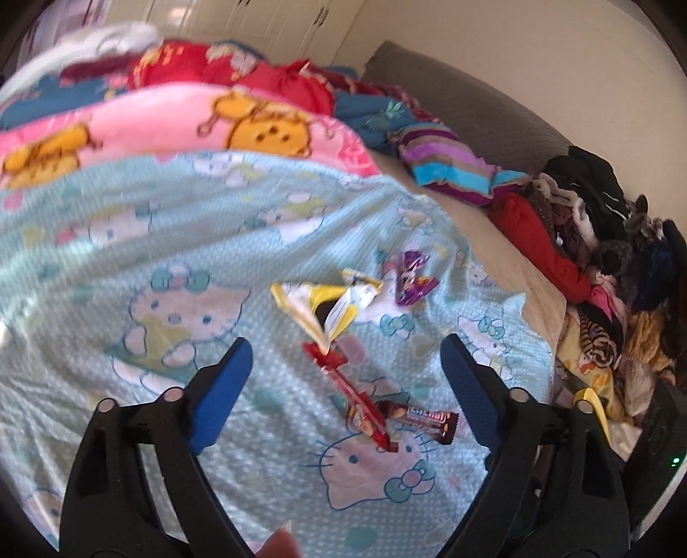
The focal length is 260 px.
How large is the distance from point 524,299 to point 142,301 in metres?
0.532

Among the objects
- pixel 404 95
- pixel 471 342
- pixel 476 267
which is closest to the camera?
pixel 471 342

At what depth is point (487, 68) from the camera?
4.040 ft

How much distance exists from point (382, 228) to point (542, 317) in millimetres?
446

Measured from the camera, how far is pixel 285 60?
1.931 meters

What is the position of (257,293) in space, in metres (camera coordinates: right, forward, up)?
(-0.073, 0.219, -0.017)

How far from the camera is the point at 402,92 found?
1.116 m

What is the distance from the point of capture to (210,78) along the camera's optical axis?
0.376m

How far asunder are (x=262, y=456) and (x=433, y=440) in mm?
142

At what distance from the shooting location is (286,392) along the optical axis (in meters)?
0.177

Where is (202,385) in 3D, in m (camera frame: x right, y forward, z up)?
(-0.046, 0.072, -0.037)

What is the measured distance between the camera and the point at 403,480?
150 mm

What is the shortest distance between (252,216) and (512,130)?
159.3cm

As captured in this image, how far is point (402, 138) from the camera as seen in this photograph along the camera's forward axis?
27.44 inches

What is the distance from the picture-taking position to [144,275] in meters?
0.173

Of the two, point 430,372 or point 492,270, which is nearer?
point 430,372

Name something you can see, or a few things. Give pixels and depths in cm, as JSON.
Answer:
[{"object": "pale blue cartoon-cat sheet", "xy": [150, 241], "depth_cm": 19.7}, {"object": "yellow-and-white wrapper", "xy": [326, 303], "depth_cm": 21.9}]

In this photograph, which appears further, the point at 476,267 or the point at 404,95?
the point at 404,95
